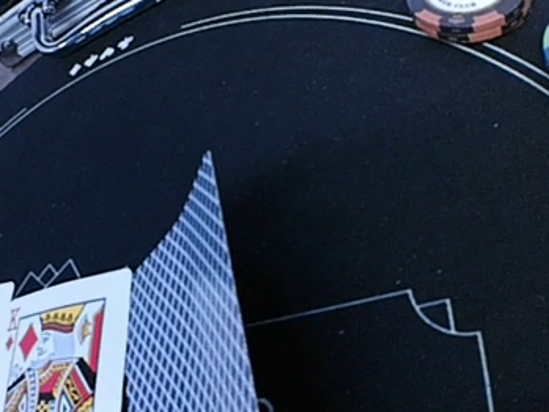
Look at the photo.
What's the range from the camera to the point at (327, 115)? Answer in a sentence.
In camera coordinates, the point at (327, 115) has a depth of 16.2 centimetres.
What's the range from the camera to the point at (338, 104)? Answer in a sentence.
In camera coordinates, the point at (338, 104) has a depth of 16.2 centimetres.
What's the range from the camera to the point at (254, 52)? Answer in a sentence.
In camera coordinates, the point at (254, 52) has a depth of 19.5 centimetres.
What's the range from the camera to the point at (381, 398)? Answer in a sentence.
In camera coordinates, the point at (381, 398) has a depth of 11.0 centimetres.
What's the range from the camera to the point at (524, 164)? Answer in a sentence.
In camera coordinates, the point at (524, 164) has a depth of 12.5 centimetres.
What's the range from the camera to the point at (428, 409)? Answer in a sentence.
In camera coordinates, the point at (428, 409) has a depth of 10.4 centimetres.
